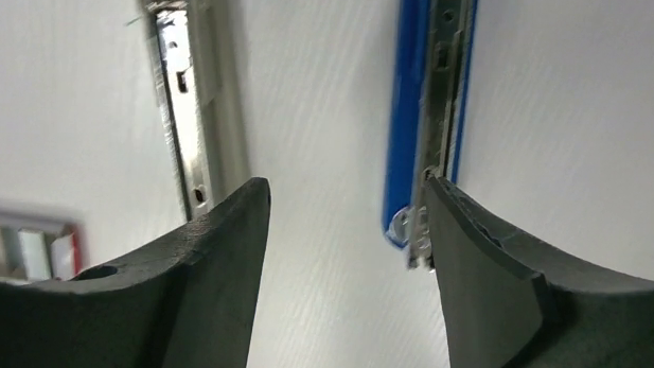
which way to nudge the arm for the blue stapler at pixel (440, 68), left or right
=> Right
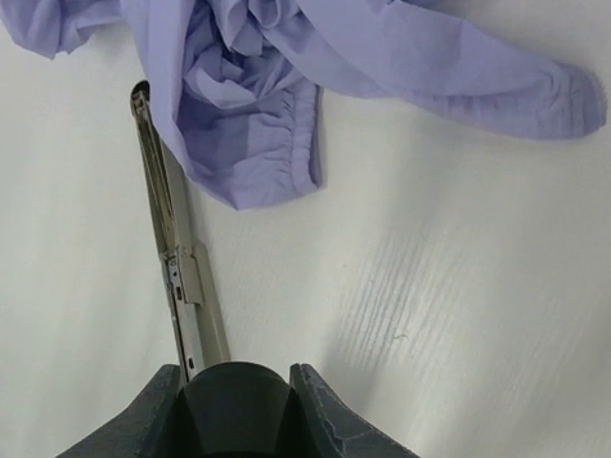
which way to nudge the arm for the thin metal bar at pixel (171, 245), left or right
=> Left
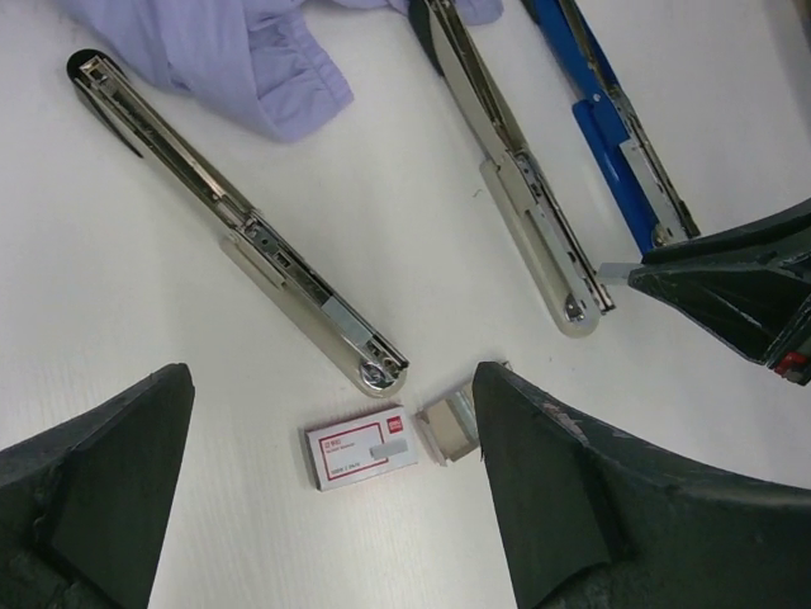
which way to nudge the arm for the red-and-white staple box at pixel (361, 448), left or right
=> Right
